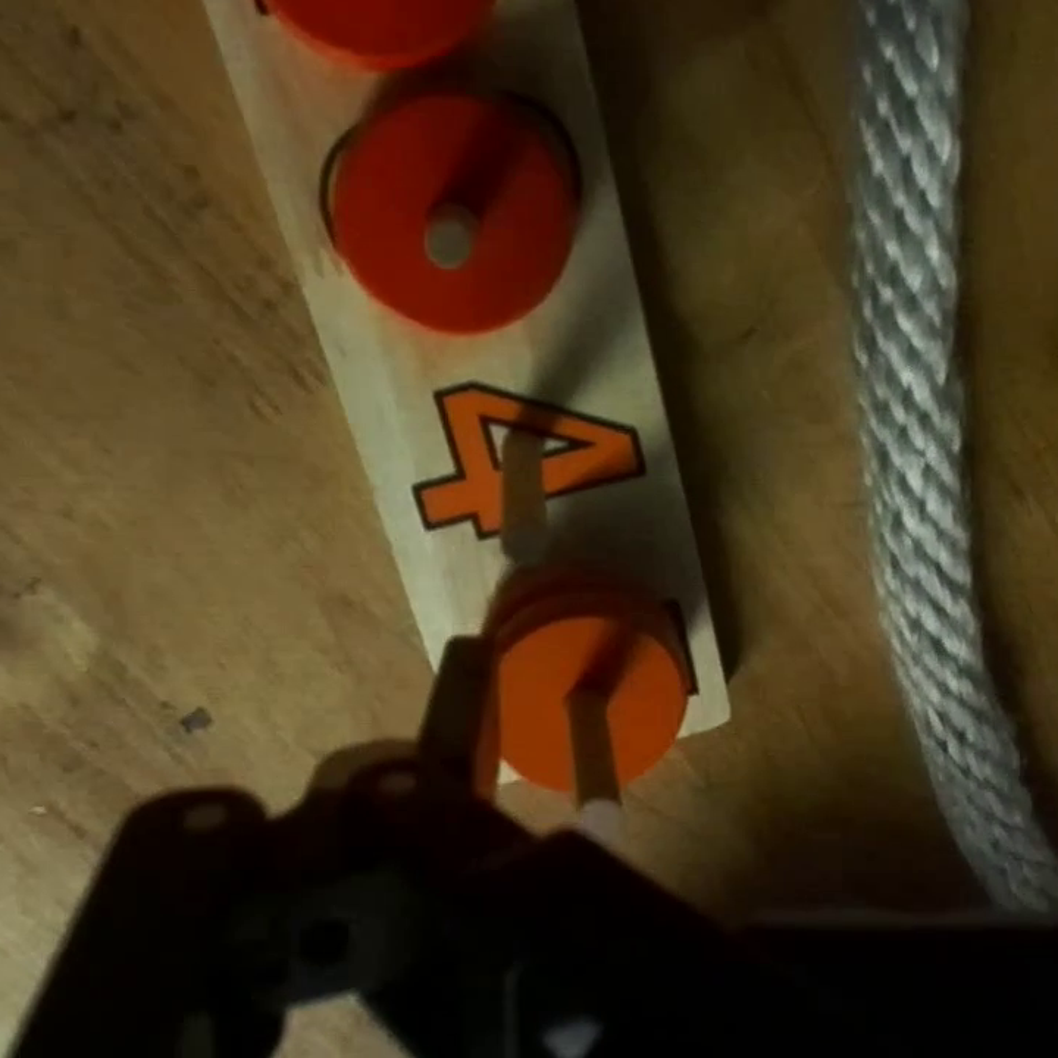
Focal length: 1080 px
The real-world distance between the wooden peg board at pixel (566,365) and the orange circle at pixel (448,156) is approximately 3.9 cm.
For the orange circle at pixel (448,156), the width is 3.6 cm.
